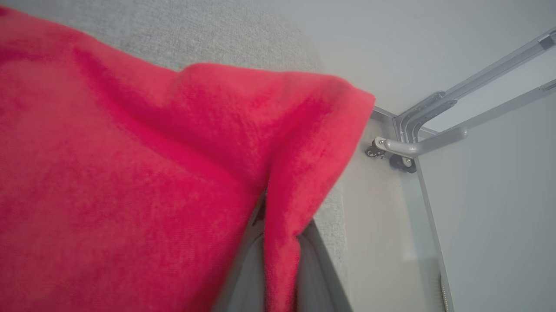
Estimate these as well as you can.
| point <157, 45> camera distance | 6 inches |
| measured depth of point <229, 34> | 8 inches |
| depth reading for point <71, 13> | 5 inches |
| viewer distance to point <202, 23> | 7 inches |
| point <168, 50> ↔ point <246, 27> distance | 4 inches |
| Euclidean point <202, 23>–point <71, 13> | 4 inches |
| far object point <246, 27> vs point <126, 34> | point <246, 27> |
